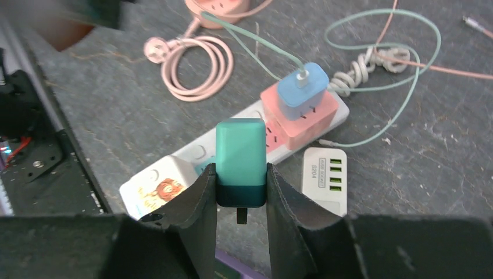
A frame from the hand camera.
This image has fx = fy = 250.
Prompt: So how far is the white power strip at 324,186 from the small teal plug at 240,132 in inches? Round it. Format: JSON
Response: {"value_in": 8}

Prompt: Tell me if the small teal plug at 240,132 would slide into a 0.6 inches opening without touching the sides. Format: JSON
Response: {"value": false}

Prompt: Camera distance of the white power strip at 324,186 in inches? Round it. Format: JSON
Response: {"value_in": 11}

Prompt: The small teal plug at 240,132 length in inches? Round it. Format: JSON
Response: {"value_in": 2}

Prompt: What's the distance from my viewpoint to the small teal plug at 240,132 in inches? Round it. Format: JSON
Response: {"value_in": 5}

